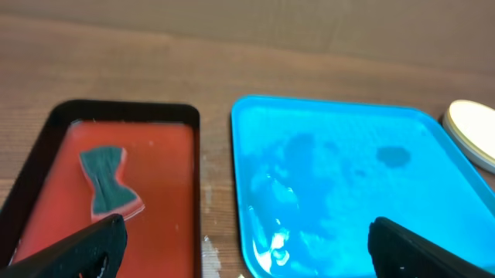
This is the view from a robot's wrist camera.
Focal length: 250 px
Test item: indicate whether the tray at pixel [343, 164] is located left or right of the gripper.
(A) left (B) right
B
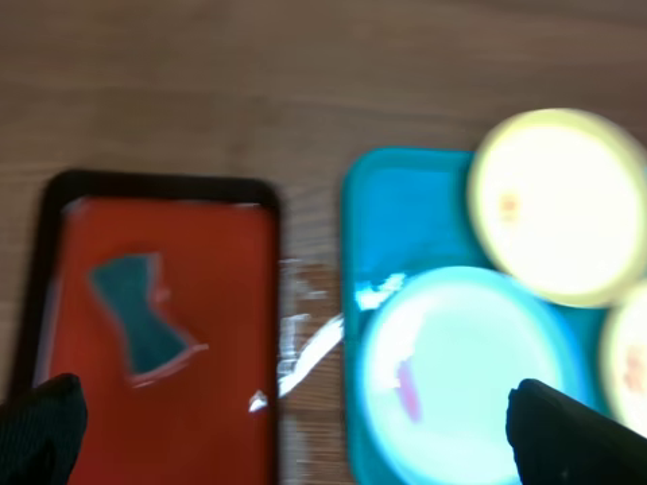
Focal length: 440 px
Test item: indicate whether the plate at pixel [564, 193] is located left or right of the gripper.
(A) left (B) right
B
